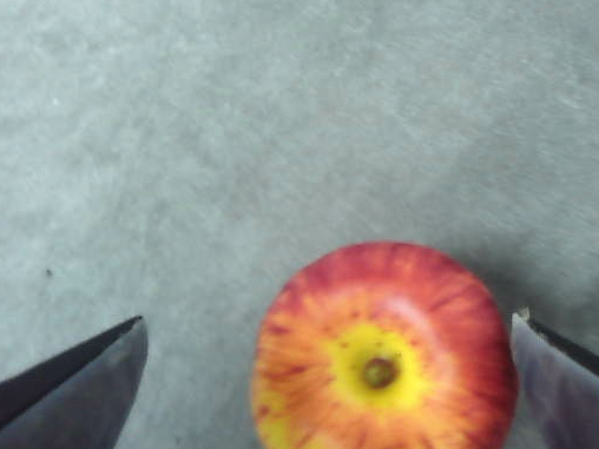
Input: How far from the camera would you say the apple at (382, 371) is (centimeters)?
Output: 12.5 centimeters
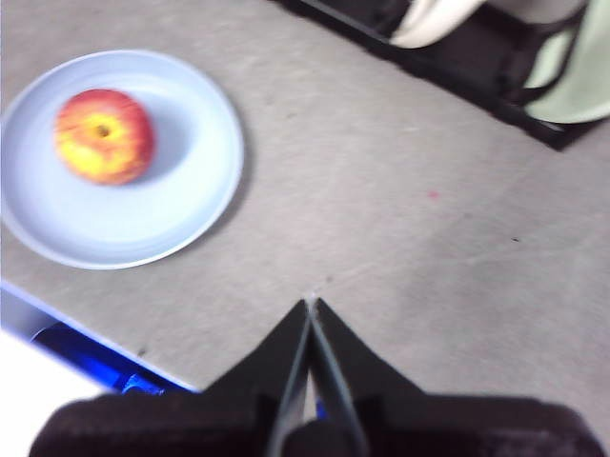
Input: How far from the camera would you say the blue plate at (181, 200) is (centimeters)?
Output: 37.2 centimeters
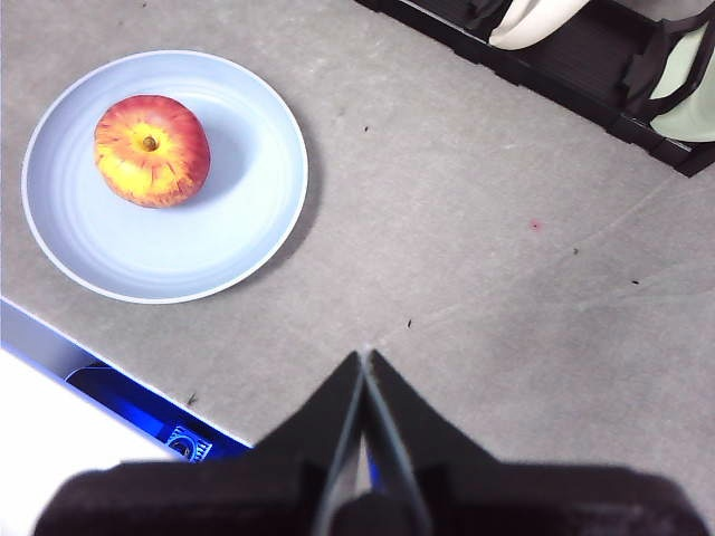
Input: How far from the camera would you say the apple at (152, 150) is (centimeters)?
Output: 31.0 centimeters
